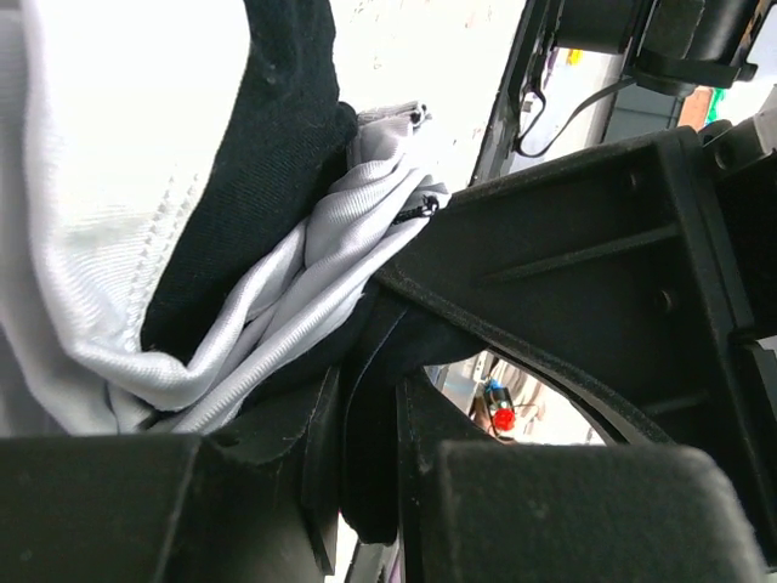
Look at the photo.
Quick one: fingertip distance to the black fabric near (289,132)?
83 mm.
